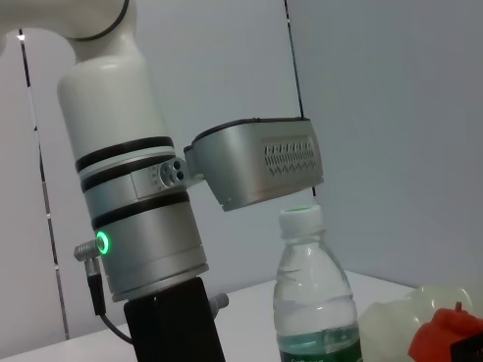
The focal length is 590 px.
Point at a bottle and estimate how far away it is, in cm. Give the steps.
Pixel: (312, 302)
Endpoints: (274, 290), (348, 282)
Size in the image = √((348 - 274)² + (290 - 282)²) = 74 px
True size ≈ 5.3 cm
Distance from the camera = focal length × true size / size in the image = 590 × 5.3 / 74 = 42.3 cm
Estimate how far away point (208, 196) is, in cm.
91.1
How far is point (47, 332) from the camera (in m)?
0.81
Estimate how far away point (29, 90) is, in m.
0.81
